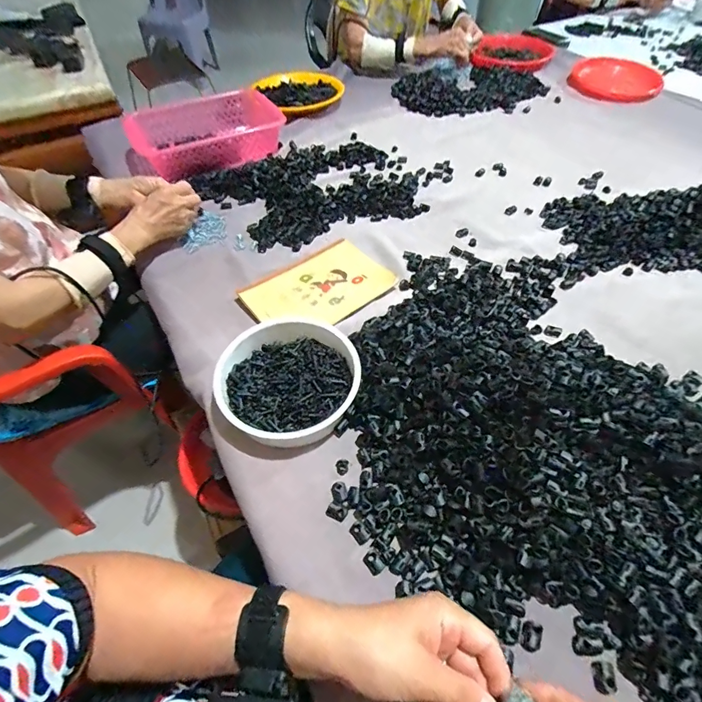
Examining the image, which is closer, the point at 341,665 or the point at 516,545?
the point at 341,665

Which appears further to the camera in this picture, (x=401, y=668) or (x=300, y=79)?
(x=300, y=79)

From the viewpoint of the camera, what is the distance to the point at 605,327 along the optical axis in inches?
22.04

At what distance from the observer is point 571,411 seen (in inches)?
16.17

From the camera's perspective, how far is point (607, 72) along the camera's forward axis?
3.592 ft

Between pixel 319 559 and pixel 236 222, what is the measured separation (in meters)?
0.59

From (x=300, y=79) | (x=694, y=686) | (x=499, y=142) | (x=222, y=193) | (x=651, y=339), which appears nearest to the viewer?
(x=694, y=686)

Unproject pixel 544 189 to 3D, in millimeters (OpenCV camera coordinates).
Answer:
(382, -318, 788)

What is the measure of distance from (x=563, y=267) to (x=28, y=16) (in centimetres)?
213.9

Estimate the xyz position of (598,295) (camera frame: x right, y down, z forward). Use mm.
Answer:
(368, -83, 596)

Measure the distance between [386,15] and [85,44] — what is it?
3.228 ft

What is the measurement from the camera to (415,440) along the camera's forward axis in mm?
428

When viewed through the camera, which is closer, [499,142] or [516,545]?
[516,545]

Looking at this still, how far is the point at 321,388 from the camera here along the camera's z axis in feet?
1.55

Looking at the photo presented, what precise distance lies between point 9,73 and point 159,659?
1.79 m

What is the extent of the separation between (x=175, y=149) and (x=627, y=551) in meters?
0.95

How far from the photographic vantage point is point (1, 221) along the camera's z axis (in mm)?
522

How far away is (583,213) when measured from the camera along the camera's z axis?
0.71 metres

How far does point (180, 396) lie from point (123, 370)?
113 mm

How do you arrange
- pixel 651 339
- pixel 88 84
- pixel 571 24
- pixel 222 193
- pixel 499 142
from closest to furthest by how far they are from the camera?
pixel 651 339, pixel 222 193, pixel 499 142, pixel 88 84, pixel 571 24

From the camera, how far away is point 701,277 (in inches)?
24.22

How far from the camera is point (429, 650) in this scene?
11.12 inches

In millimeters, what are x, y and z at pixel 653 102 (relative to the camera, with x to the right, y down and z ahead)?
(787, -645, 1038)
